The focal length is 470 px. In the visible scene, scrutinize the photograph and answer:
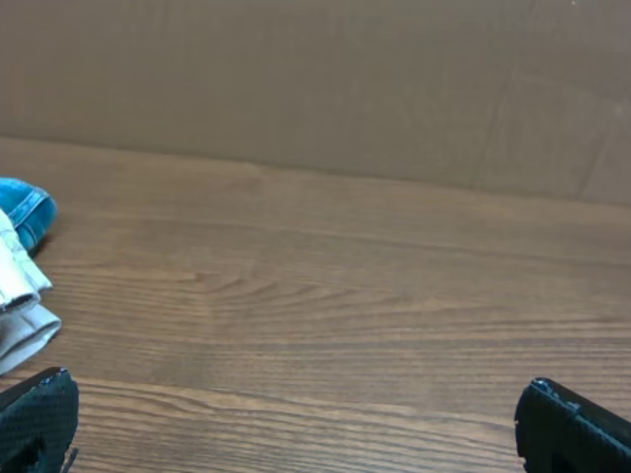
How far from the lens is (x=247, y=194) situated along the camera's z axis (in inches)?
21.19

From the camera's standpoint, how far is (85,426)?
0.867 ft

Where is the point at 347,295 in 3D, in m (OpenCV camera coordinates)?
(0.027, 0.050, 0.398)

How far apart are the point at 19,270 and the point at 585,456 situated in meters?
0.295

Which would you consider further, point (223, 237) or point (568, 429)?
point (223, 237)

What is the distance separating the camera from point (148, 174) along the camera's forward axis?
1.817 ft

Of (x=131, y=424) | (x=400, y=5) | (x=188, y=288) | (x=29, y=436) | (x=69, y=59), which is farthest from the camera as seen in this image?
(x=69, y=59)

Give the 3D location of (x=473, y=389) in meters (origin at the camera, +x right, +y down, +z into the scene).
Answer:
(0.109, 0.106, 0.327)

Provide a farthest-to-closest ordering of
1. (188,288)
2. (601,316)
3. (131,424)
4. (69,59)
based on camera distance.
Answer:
(69,59) → (601,316) → (188,288) → (131,424)

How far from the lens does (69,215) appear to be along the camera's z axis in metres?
0.454

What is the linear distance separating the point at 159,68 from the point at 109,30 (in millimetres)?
69

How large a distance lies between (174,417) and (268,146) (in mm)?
403

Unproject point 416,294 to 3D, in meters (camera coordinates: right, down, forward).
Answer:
(0.088, 0.051, 0.412)

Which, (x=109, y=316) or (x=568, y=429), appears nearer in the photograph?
(x=568, y=429)

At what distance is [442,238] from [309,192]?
0.164 meters

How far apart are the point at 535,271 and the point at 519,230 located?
86 mm

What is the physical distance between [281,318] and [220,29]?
359mm

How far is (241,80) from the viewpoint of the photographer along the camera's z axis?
0.564 m

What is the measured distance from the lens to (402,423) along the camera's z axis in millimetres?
295

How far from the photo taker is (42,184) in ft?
1.657

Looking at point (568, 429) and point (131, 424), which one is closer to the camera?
point (568, 429)

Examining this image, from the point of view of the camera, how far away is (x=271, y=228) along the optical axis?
480 mm

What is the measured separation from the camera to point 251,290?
0.390m
